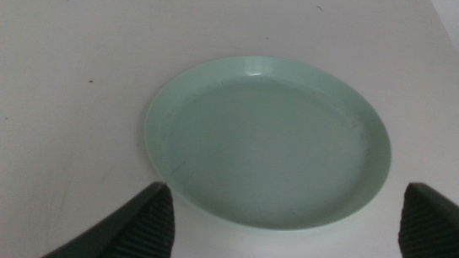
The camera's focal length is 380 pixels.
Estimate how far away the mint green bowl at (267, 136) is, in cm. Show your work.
Actual size ≈ 18.9 cm
Edges: (146, 142), (389, 142)
Size in pixels = 389 − 146 = 243 px
Depth = focal length × actual size / size in pixels = 380 × 18.9 / 243 = 29.6 cm
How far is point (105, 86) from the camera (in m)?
0.334
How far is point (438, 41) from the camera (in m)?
0.489
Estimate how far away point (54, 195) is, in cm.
25.1
